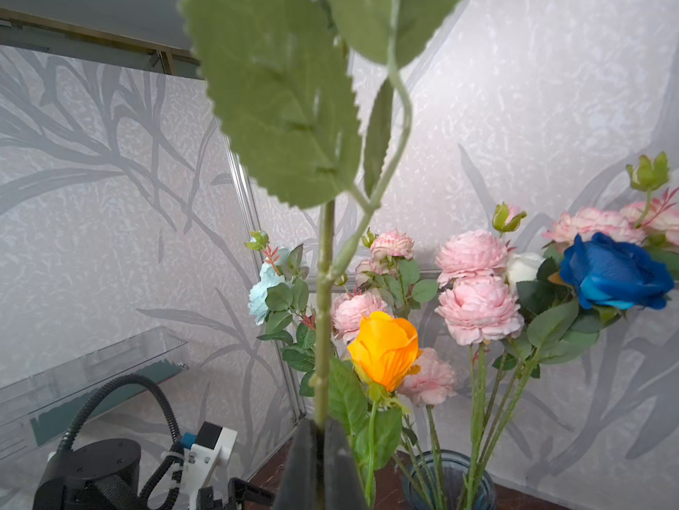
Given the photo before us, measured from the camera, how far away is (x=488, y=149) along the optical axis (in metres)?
0.509

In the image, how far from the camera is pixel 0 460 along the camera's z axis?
1.441 ft

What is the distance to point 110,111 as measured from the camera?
61.0 centimetres

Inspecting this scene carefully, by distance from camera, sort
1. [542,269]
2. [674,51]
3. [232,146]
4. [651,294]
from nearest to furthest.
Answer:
[232,146]
[651,294]
[542,269]
[674,51]

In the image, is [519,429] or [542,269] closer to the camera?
[542,269]

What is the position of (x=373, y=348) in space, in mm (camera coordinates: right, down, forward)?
(27, 75, 259)

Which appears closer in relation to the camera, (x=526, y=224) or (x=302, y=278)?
(x=302, y=278)

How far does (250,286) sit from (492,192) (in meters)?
0.633

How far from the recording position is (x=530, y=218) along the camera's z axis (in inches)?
19.73

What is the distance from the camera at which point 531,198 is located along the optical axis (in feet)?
1.621

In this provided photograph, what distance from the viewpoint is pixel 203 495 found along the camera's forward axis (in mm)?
276

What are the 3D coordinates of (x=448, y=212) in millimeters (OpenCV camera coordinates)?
(194, -71, 567)

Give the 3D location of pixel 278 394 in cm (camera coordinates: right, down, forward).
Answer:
(-18.8, 39.5, 89.9)

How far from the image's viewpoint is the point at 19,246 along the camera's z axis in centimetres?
48.1

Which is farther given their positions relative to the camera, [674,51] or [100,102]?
[100,102]

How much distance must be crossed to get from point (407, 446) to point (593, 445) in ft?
1.193

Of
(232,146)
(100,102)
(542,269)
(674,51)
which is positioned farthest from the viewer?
(100,102)

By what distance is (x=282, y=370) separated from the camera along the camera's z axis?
91.5cm

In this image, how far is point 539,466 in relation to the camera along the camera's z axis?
0.577m

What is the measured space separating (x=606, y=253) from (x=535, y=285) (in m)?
0.064

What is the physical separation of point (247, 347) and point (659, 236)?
31.77 inches

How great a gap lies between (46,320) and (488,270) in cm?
71.2

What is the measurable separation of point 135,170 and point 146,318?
30.8 centimetres
